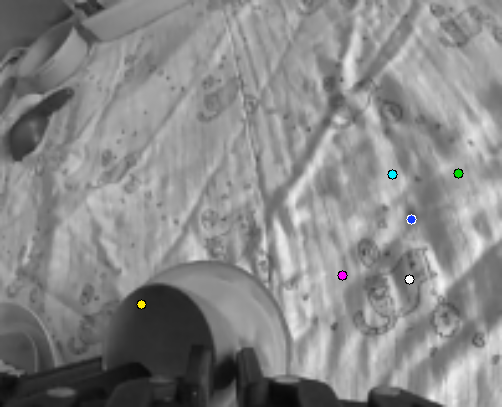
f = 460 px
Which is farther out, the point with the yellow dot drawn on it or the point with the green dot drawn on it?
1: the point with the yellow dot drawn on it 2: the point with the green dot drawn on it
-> 2: the point with the green dot drawn on it
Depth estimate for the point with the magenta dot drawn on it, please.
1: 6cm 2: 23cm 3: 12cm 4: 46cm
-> 2: 23cm
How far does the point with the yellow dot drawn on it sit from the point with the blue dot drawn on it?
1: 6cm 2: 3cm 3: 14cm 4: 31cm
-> 3: 14cm
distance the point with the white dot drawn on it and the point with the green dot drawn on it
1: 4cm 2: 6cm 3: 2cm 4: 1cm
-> 2: 6cm
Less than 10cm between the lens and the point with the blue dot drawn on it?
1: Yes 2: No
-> 2: No
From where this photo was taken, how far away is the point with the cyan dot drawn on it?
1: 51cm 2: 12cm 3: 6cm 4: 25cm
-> 4: 25cm
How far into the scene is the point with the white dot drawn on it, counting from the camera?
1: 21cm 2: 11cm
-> 1: 21cm
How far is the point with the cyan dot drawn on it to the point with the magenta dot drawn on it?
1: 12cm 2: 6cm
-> 2: 6cm
